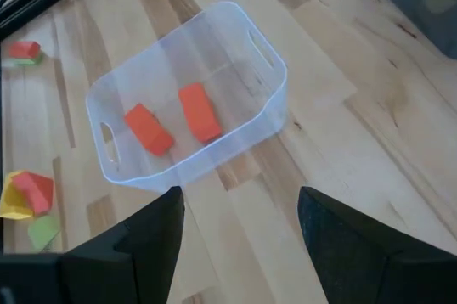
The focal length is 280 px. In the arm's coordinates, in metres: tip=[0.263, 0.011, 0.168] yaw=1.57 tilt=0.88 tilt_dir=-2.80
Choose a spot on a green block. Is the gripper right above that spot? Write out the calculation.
Green block: pixel (44, 228)
Spot straight below the gripper: (297, 250)
Gap right in the image ≈ -0.309 m
Gap up in the image ≈ 0.034 m
Image right, in the arm's axes = (cos(yaw), sin(yaw)) = (cos(1.57), sin(1.57)) = (0.001, 1.000)
Image up, in the arm's axes = (-sin(yaw), cos(yaw)) = (-1.000, 0.001)
Move = gap right · image right + gap up · image up = -0.309 · (0.001, 1.000) + 0.034 · (-1.000, 0.001) = (-0.034, -0.309) m
Goal = tip + move = (0.263, 0.011) + (-0.034, -0.309) = (0.229, -0.298) m
Length of the move = √((-0.034)² + (-0.309)²) = 0.311 m
Lined up (within 0.02 m)? 0.311 ≥ 0.02, so no
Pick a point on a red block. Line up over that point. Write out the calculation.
Red block: pixel (32, 184)
Spot straight below the gripper: (297, 250)
Gap right in the image ≈ -0.329 m
Gap up in the image ≈ 0.090 m
Image right, in the arm's axes = (cos(yaw), sin(yaw)) = (cos(1.57), sin(1.57)) = (0.001, 1.000)
Image up, in the arm's axes = (-sin(yaw), cos(yaw)) = (-1.000, 0.001)
Move = gap right · image right + gap up · image up = -0.329 · (0.001, 1.000) + 0.090 · (-1.000, 0.001) = (-0.090, -0.329) m
Goal = tip + move = (0.263, 0.011) + (-0.090, -0.329) = (0.173, -0.318) m
Length of the move = √((-0.090)² + (-0.329)²) = 0.341 m
Lined up already (within 0.02 m)? 0.341 ≥ 0.02, so no
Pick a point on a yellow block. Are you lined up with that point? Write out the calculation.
Yellow block: pixel (14, 210)
Spot straight below the gripper: (297, 250)
Gap right in the image ≈ -0.356 m
Gap up in the image ≈ 0.059 m
Image right, in the arm's axes = (cos(yaw), sin(yaw)) = (cos(1.57), sin(1.57)) = (0.001, 1.000)
Image up, in the arm's axes = (-sin(yaw), cos(yaw)) = (-1.000, 0.001)
Move = gap right · image right + gap up · image up = -0.356 · (0.001, 1.000) + 0.059 · (-1.000, 0.001) = (-0.059, -0.356) m
Goal = tip + move = (0.263, 0.011) + (-0.059, -0.356) = (0.204, -0.345) m
Length of the move = √((-0.059)² + (-0.356)²) = 0.361 m
Lined up (within 0.02 m)? 0.361 ≥ 0.02, so no
